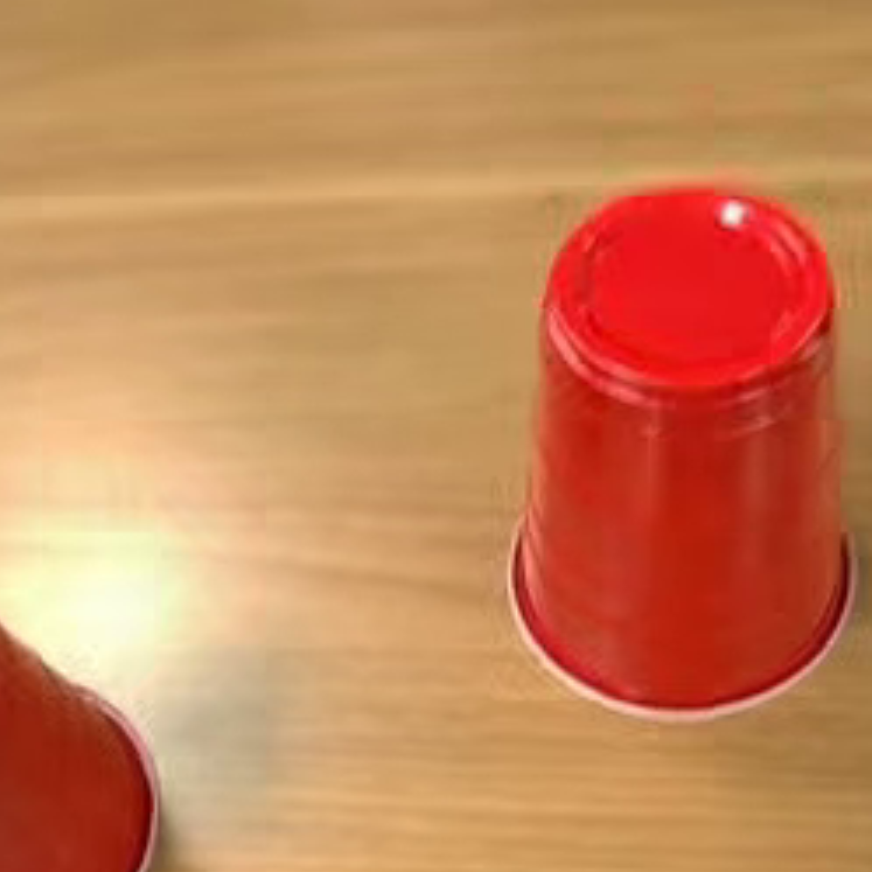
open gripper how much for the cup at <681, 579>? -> Roughly 71 mm
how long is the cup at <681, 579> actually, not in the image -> Roughly 136 mm
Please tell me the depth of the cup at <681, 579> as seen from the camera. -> Roughly 325 mm
